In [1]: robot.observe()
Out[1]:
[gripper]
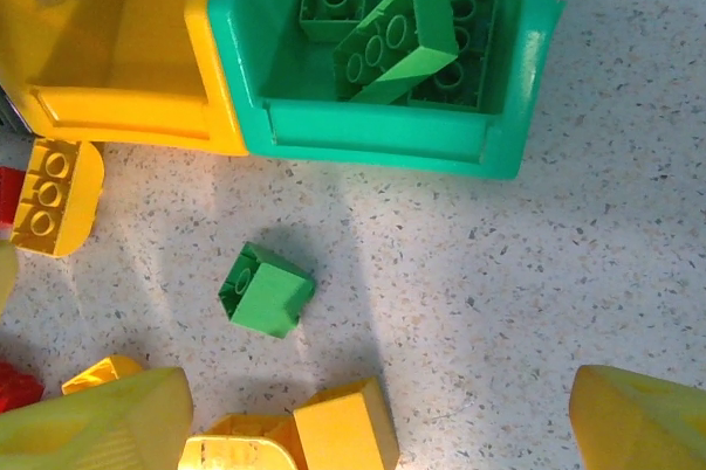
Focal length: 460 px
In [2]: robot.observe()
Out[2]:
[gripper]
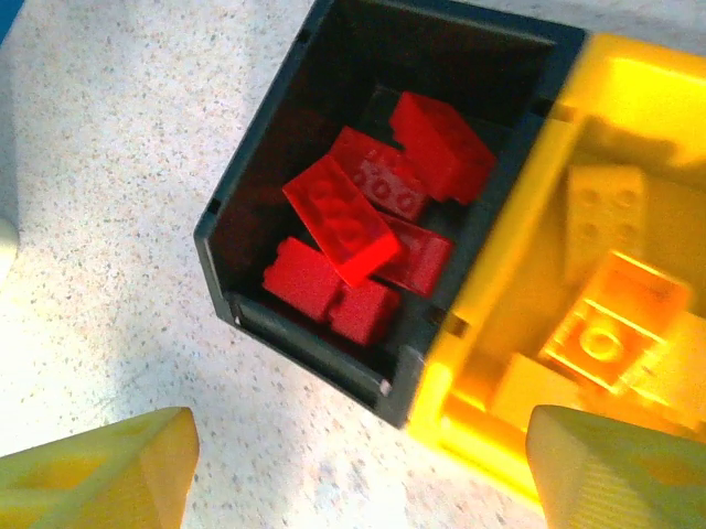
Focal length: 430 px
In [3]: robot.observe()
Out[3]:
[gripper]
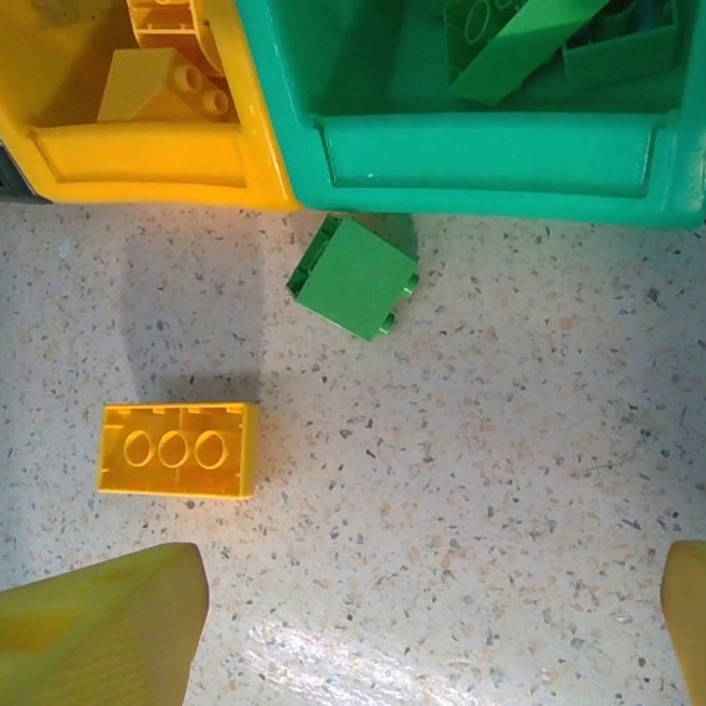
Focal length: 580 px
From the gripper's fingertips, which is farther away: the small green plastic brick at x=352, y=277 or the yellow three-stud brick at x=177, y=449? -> The yellow three-stud brick.
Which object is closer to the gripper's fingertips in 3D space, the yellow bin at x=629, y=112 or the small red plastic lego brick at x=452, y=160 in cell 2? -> The small red plastic lego brick.
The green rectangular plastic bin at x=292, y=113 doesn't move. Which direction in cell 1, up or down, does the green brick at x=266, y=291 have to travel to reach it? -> Up.
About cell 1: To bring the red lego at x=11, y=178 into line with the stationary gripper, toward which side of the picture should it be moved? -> Right.
